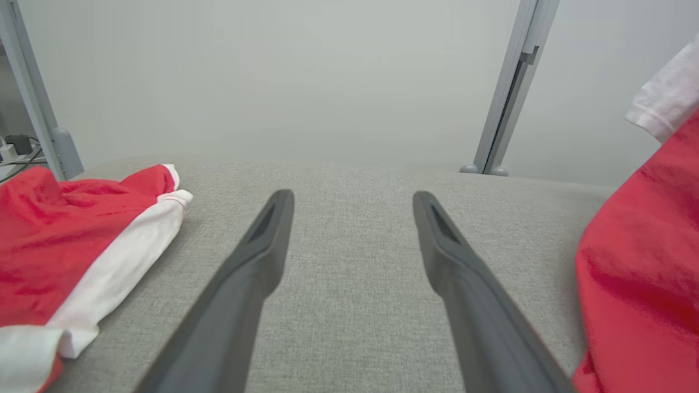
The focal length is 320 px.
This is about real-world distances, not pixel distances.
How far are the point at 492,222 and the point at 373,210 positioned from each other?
11.8cm

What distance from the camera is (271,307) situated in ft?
0.697

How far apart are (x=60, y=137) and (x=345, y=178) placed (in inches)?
31.66

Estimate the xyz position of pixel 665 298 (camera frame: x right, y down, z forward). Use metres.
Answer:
(0.207, 0.067, 0.193)

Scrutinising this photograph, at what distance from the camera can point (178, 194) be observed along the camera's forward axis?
0.260 m

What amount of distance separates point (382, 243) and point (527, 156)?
1.917ft

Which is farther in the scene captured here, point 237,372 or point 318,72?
point 318,72

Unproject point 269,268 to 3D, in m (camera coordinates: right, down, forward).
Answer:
(-0.020, 0.018, 0.081)

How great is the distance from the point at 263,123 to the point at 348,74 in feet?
0.728

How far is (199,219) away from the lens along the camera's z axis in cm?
28.8

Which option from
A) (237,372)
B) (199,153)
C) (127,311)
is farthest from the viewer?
(199,153)

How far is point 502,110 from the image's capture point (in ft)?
2.137

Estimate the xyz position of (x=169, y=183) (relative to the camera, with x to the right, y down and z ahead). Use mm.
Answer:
(-172, -12, 303)

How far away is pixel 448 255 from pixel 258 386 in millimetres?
149

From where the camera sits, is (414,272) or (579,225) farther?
(579,225)

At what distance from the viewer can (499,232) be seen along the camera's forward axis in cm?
29.1

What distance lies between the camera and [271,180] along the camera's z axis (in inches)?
14.23

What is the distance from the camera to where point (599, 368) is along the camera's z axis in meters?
0.170

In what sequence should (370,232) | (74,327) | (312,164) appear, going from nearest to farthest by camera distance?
1. (74,327)
2. (370,232)
3. (312,164)

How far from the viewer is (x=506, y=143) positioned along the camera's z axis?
0.682 metres

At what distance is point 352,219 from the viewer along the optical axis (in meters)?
0.298

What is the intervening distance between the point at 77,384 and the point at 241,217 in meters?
0.155

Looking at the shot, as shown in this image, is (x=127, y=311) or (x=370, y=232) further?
(x=370, y=232)
